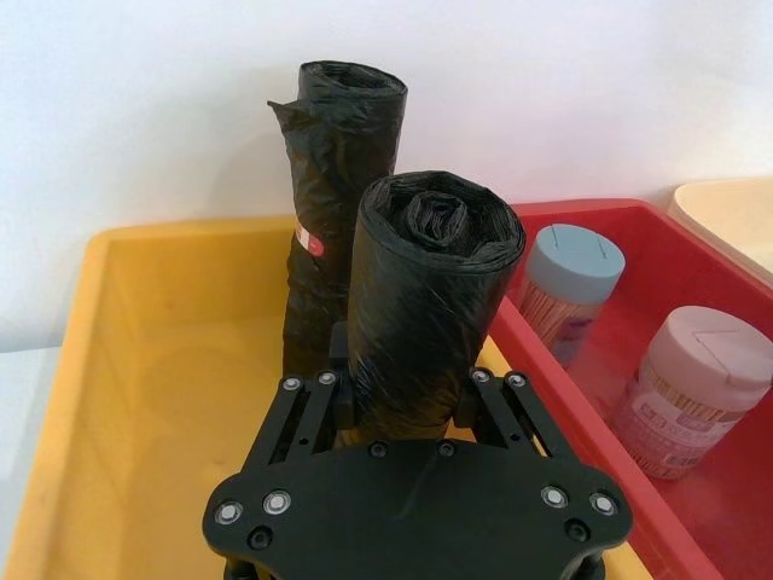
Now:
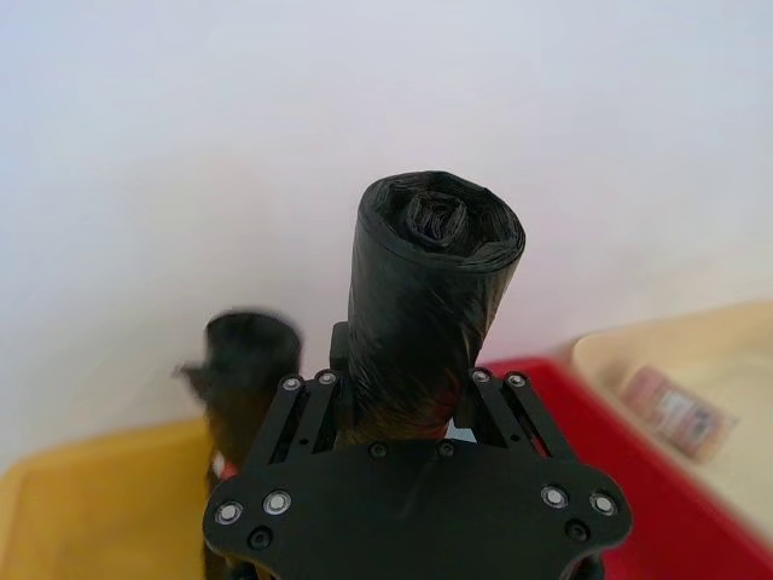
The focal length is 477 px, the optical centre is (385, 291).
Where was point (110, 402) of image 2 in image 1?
[189, 181]
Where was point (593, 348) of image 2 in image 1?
[695, 197]
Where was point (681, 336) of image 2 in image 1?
out of view
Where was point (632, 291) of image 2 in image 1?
[752, 132]
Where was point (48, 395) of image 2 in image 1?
[129, 162]
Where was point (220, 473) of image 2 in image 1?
[305, 243]
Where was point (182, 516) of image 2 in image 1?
[258, 318]
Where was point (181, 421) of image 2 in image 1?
[259, 214]
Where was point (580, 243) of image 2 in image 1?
[708, 52]
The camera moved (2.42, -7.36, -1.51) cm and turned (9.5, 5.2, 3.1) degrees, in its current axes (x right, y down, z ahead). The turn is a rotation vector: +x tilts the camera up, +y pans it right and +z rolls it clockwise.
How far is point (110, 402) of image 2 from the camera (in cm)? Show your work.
Match in image 1: (189, 181)
Lens distortion: small
Corrected for the turn = (189, 181) rotated by (-9.5, -5.2, -3.1) degrees = (138, 271)
Shift in y = 271 - 402 = -131 px
Pixels from centre = 271 - 291 = -20 px
Depth = (focal length * move down - pixels from centre * move ahead) / shift = (477 * (-7.36) - (-20) * (-1.51)) / (-131) = (-3510.72 - 30.2) / (-131) = -3540.92 / (-131) = 27.0 cm
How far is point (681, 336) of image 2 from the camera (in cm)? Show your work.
Match in image 1: out of view, so can't triangulate
Depth by eye ~ 49.2 cm
